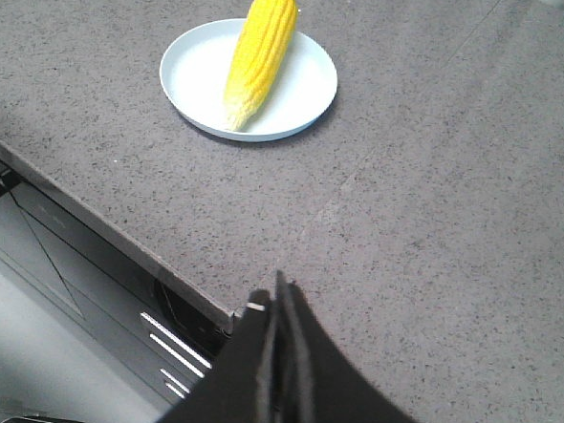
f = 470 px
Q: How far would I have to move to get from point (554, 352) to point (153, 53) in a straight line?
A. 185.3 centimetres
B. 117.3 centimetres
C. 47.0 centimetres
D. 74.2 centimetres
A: C
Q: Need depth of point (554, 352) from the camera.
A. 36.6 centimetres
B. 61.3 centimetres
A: A
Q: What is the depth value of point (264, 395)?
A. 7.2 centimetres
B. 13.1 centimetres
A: A
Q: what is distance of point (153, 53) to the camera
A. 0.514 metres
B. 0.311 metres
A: A
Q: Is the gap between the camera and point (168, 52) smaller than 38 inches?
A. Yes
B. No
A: A
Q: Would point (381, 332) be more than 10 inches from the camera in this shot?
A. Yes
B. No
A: A
